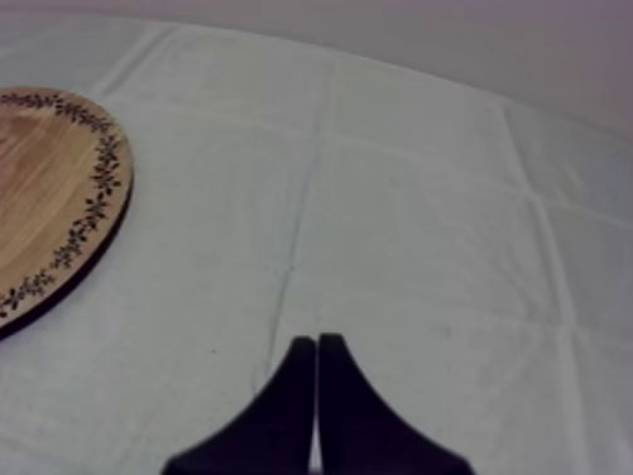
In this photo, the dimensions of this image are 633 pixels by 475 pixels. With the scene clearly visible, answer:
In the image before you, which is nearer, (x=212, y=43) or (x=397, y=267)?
(x=397, y=267)

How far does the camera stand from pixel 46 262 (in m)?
0.294

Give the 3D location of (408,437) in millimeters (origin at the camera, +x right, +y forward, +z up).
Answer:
(14, 70, -31)

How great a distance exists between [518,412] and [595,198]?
31.1cm

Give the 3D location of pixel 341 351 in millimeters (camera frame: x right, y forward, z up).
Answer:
(5, 101, -24)

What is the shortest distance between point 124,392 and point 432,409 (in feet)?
0.607

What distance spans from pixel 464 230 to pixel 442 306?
91 mm

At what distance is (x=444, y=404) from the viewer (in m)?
0.291

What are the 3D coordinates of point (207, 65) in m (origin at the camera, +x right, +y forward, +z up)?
(-0.123, 0.520, 0.194)

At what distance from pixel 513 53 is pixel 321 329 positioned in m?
0.464

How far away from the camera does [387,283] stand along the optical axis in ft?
1.150

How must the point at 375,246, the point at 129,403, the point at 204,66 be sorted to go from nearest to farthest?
the point at 129,403 < the point at 375,246 < the point at 204,66

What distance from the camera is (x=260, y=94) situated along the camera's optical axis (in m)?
0.495

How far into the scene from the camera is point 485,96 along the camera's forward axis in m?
0.593

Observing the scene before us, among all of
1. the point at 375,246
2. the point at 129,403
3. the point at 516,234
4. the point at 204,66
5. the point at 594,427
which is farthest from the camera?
the point at 204,66

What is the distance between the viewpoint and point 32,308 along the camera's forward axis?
266 millimetres

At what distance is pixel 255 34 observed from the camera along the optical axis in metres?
0.588

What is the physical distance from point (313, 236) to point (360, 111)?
0.642ft

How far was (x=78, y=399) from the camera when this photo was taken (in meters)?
0.244

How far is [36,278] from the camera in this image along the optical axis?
11.12 inches

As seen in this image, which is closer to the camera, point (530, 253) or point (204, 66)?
point (530, 253)

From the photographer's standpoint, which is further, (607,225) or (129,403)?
(607,225)

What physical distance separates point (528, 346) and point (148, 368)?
0.263m
